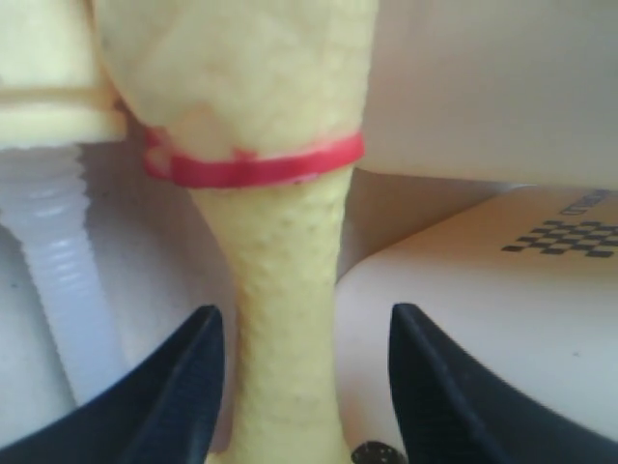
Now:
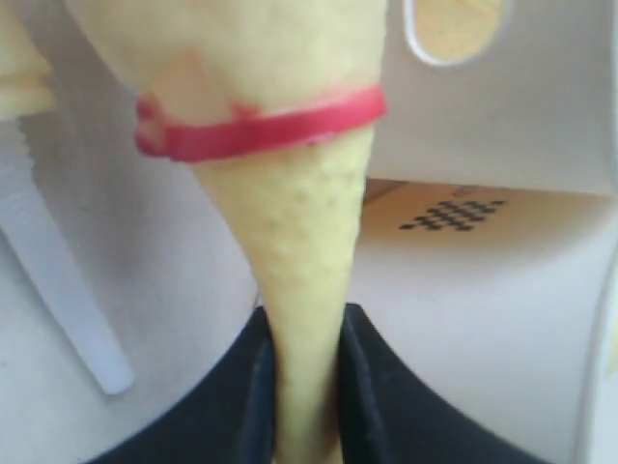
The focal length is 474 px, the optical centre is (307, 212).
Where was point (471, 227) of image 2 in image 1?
[608, 253]
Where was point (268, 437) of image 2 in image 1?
on the gripper
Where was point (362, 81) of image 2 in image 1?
moved
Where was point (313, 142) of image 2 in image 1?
moved
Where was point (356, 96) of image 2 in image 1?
moved
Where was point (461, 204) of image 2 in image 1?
[577, 224]
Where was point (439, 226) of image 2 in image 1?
[560, 250]
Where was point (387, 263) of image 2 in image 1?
[494, 293]
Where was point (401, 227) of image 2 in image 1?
[504, 249]
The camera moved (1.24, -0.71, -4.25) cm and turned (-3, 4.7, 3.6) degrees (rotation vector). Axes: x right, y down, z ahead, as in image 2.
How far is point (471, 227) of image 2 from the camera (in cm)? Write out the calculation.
Same point in image 1: (608, 253)
Lens distortion: small
Corrected for the turn = (608, 253) rotated by (3, -4.7, -3.6) degrees = (557, 210)
Parallax in x = 557 - 471 = 86 px
Pixels from centre = 557 - 307 = 250 px
Depth = (focal length * move right - pixels from centre * move ahead) / parallax = (474 * 1.24 - 250 * (-4.25)) / 86 = (587.76 - (-1062.5)) / 86 = 1650.26 / 86 = 19.2 cm
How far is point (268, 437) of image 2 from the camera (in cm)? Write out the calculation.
Same point in image 1: it moves with the camera, so can't triangulate
Depth by eye ~ 8.8 cm
